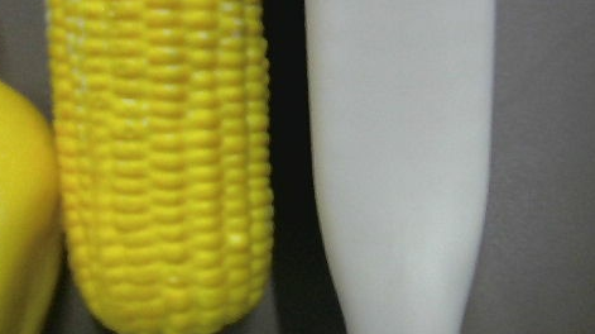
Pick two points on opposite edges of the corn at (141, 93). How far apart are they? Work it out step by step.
Real size ≈ 4.8 cm
Opposite edges: (53, 99), (266, 86)
Size in the image = √((266 - 53)² + (99 - 86)²) = 213 px
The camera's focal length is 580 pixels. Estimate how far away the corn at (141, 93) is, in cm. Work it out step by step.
Distance = focal length · real size / size in the image = 580 · 4.8 / 213 = 13.1 cm
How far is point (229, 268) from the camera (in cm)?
14.1
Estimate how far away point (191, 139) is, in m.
0.13
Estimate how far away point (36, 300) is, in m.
0.15
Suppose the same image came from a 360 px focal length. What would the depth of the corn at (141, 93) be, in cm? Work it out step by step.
Distance = focal length · real size / size in the image = 360 · 4.8 / 213 = 8.1 cm
